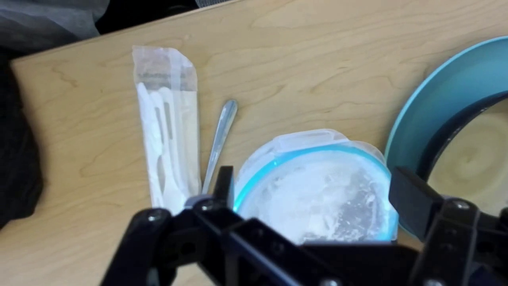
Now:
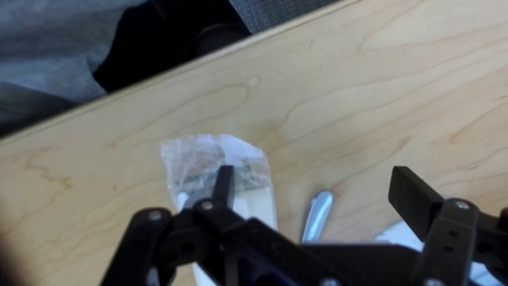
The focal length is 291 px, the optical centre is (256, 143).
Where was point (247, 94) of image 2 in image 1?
[183, 44]
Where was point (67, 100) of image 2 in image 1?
[77, 37]
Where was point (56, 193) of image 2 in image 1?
[67, 89]
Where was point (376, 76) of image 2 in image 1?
[262, 44]
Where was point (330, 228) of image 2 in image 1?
[234, 140]
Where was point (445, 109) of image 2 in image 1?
[306, 70]
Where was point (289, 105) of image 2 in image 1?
[208, 54]
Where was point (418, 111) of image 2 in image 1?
[289, 68]
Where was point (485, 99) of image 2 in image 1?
[332, 67]
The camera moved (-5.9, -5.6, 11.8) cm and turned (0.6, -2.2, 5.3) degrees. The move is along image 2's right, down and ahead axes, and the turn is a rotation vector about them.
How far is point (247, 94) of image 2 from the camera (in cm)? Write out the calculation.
Match in image 1: (183, 44)
Lens distortion: small
With the camera's turn undone = (183, 44) rotated by (-0.6, 2.2, -5.3) degrees = (186, 55)
Parallax in x = 186 − 247 = -61 px
Pixels from centre = 186 − 256 = -70 px
Depth = (focal length × move right − pixels from centre × move ahead) / parallax = (291 × (-5.9) − (-70) × 11.8) / (-61) = (-1716.9 − (-826)) / (-61) = -890.9 / (-61) = 14.6 cm
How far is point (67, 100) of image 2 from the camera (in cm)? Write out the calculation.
Match in image 1: (77, 37)
Lens distortion: small
With the camera's turn undone = (77, 37) rotated by (-0.6, 2.2, -5.3) degrees = (84, 59)
Parallax in y = 59 − 100 = -41 px
Pixels from centre = 59 − 143 = -84 px
Depth = (focal length × move down − pixels from centre × move ahead) / parallax = (291 × (-5.6) − (-84) × 11.8) / (-41) = (-1629.6 − (-991.2)) / (-41) = -638.4 / (-41) = 15.6 cm
